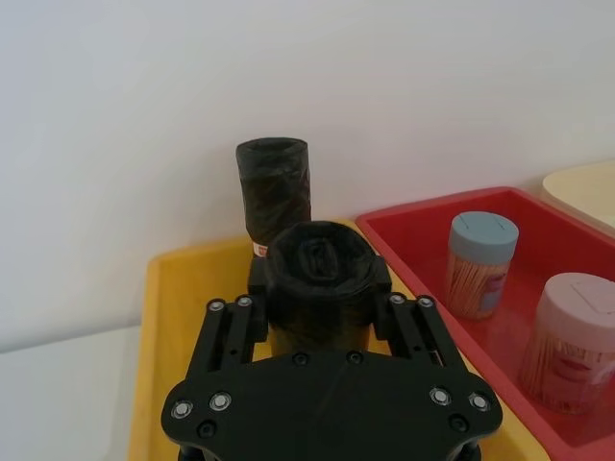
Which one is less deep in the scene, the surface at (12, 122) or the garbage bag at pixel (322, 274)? The garbage bag at pixel (322, 274)
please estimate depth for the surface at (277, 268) 0.155 m
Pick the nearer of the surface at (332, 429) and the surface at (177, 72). The surface at (332, 429)
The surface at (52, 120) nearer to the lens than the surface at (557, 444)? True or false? False
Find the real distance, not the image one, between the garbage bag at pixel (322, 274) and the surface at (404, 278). 0.130 m
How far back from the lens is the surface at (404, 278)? 0.267 m
